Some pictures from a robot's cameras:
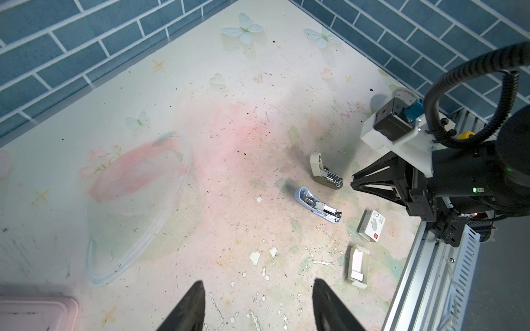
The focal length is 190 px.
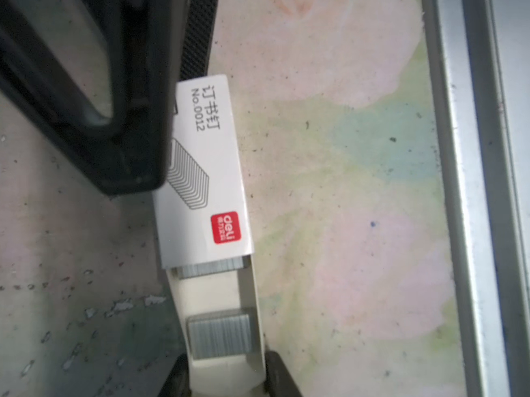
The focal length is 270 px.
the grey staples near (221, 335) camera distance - 8.8 cm
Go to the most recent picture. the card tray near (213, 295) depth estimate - 9.2 cm
